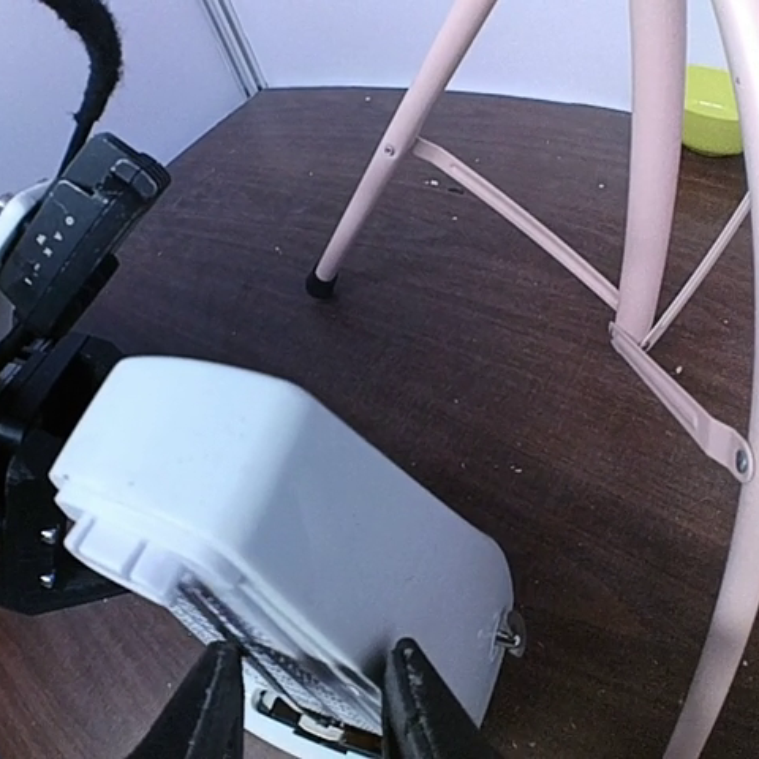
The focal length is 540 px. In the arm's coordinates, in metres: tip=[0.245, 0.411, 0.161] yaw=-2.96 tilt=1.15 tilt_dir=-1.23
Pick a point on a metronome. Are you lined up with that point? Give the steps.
Metronome: pixel (296, 522)
Going straight down, the gripper lands at: (312, 663)
Error right in the image: about 0.007 m (measured parallel to the ground, though from here the point appears left of the landing spot)
Error up in the image: about 0.017 m
Image right, in the arm's axes = (cos(yaw), sin(yaw)) = (cos(-2.96), sin(-2.96)) = (-0.984, -0.181)
Image up, in the arm's axes = (-sin(yaw), cos(yaw)) = (0.181, -0.984)
Move = error right * image right + error up * image up = 0.007 * (-0.984, -0.181) + 0.017 * (0.181, -0.984) = (-0.004, -0.018) m
Target = tip + move = (0.245, 0.411) + (-0.004, -0.018) = (0.241, 0.393) m
Distance to move = sqrt((-0.004)^2 + (-0.018)^2) = 0.018 m
Lined up (within 0.02 m)? 0.018 < 0.02, so yes
